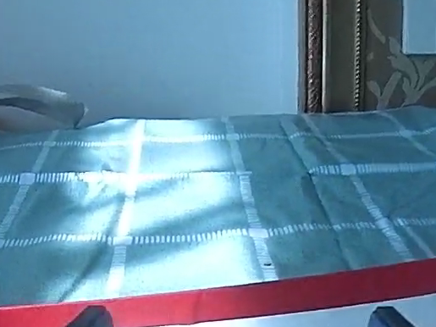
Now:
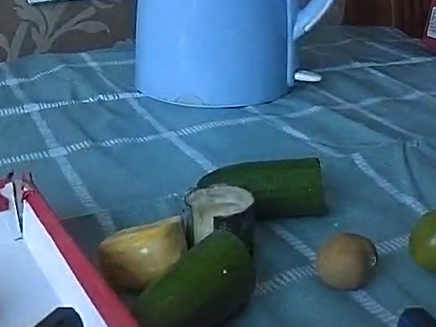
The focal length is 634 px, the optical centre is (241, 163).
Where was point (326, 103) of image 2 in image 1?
out of view
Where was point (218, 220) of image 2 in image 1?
out of view
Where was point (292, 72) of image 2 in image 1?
out of view
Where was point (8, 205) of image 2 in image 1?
out of view
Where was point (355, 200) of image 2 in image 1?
out of view
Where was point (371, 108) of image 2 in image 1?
out of view
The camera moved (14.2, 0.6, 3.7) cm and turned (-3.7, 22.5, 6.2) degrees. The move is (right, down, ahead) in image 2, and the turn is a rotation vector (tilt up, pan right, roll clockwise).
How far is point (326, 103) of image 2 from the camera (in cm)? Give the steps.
Match in image 1: out of view, so can't triangulate
Depth by eye: about 57.4 cm
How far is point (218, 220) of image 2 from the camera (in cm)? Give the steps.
Match in image 1: out of view, so can't triangulate
Depth by eye: about 30.3 cm
